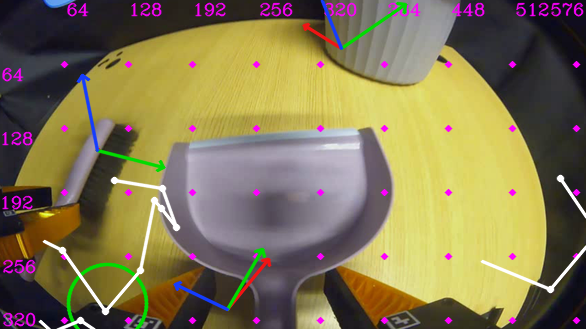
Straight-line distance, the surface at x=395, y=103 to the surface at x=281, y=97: 14.5cm.
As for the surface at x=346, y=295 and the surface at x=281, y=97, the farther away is the surface at x=281, y=97.
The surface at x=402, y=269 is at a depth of 15.8cm.
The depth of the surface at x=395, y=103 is 25.1cm.
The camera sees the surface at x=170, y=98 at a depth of 25.8cm.
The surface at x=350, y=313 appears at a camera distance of 8.6cm.
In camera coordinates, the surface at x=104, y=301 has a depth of 12.3cm.
